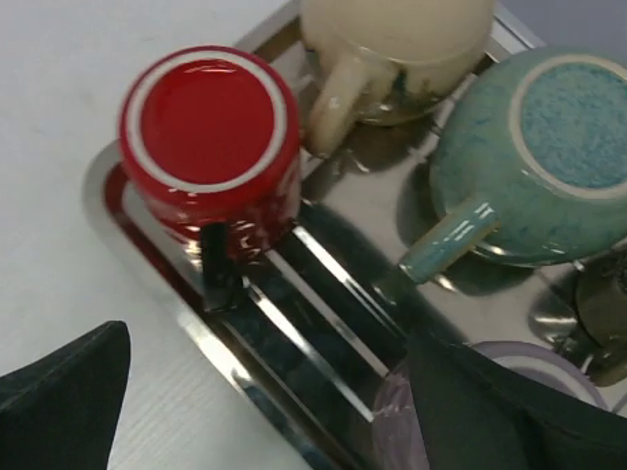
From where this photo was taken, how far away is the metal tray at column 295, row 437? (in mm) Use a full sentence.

The metal tray at column 295, row 437 appears at a camera distance of 281 mm.

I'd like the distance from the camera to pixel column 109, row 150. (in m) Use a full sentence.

The range from the camera to pixel column 109, row 150 is 0.31 m.

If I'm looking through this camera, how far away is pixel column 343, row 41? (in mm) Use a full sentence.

The camera sees pixel column 343, row 41 at a depth of 275 mm.

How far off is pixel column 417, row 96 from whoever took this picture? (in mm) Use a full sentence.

Pixel column 417, row 96 is at a depth of 291 mm.

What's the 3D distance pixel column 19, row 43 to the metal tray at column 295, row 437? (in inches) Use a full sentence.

The Euclidean distance from pixel column 19, row 43 to the metal tray at column 295, row 437 measures 12 in.

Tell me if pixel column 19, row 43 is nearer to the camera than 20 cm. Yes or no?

no

